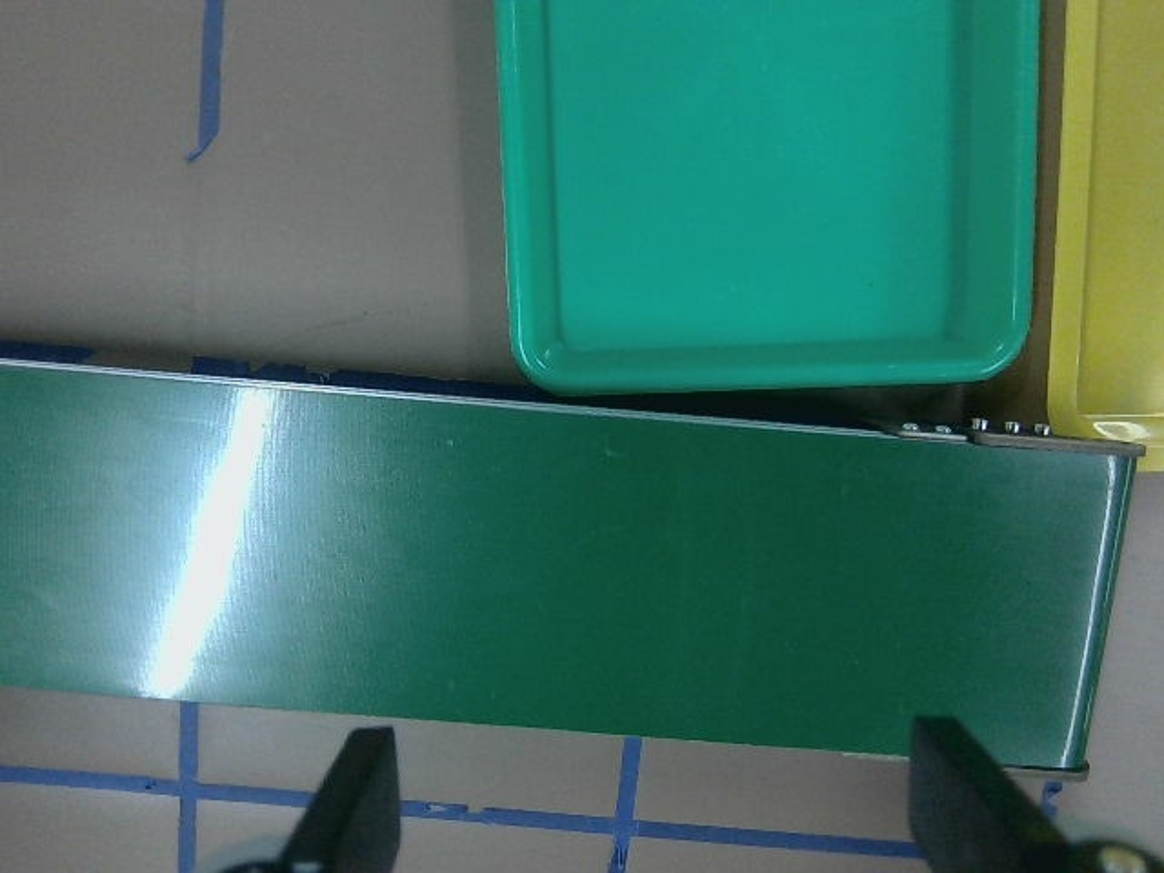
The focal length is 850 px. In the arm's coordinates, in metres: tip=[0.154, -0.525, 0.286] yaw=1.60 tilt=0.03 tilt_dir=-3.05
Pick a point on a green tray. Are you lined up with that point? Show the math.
Green tray: pixel (766, 191)
Going straight down, the gripper lands at: (615, 526)
Gap right in the picture ≈ 0.081 m
Gap up in the picture ≈ 0.157 m
Picture right, in the arm's axes = (cos(yaw), sin(yaw)) = (cos(1.60), sin(1.60)) = (-0.029, 1.000)
Picture up, in the arm's axes = (-sin(yaw), cos(yaw)) = (-1.000, -0.029)
Move = gap right × picture right + gap up × picture up = 0.081 × (-0.029, 1.000) + 0.157 × (-1.000, -0.029) = (-0.159, 0.076) m
New position = tip + move = (0.154, -0.525) + (-0.159, 0.076) = (-0.005, -0.449) m
Distance to move = √((-0.159)² + 0.076²) = 0.176 m
Lined up (within 0.02 m)? 0.176 ≥ 0.02, so no
